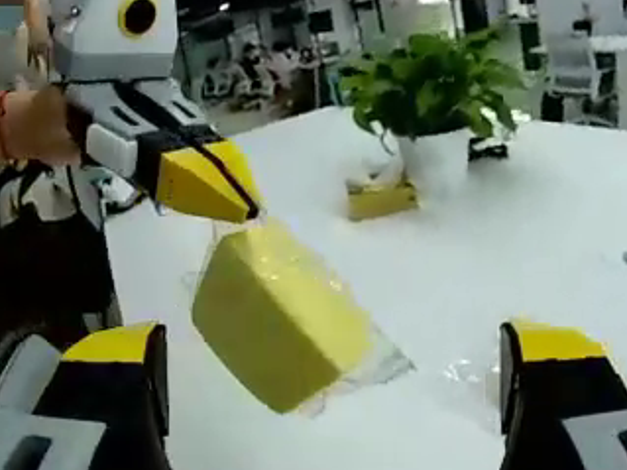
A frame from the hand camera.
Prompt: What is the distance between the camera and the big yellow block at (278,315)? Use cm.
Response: 19.2 cm

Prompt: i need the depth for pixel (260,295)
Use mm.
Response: 195 mm

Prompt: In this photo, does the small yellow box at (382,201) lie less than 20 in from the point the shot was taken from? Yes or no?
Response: no

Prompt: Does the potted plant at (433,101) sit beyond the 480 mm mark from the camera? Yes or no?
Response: yes

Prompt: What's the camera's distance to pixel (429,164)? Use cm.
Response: 78.3 cm

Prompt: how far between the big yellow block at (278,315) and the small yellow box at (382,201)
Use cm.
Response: 61.9 cm

